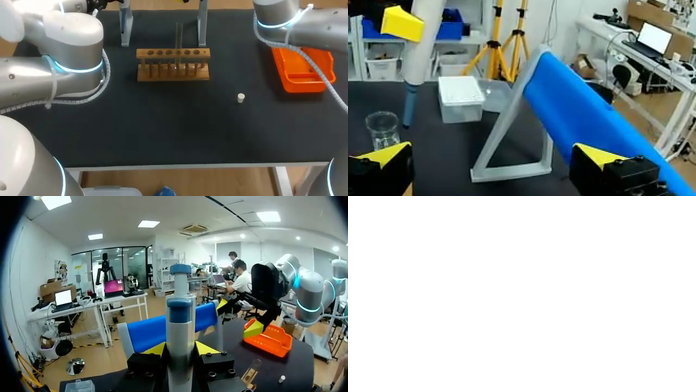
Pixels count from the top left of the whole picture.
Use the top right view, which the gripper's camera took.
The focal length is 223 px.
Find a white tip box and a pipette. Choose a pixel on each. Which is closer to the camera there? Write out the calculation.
White tip box: pixel (463, 96), depth ≈ 54.0 cm
Pipette: pixel (428, 23), depth ≈ 19.7 cm
Comparison: 19.7 < 54.0
Closer to the camera: pipette
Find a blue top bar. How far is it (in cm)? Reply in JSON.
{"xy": [574, 107], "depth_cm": 21.1}
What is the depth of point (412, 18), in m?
0.190
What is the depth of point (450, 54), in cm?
218.1
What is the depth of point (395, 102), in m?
0.580
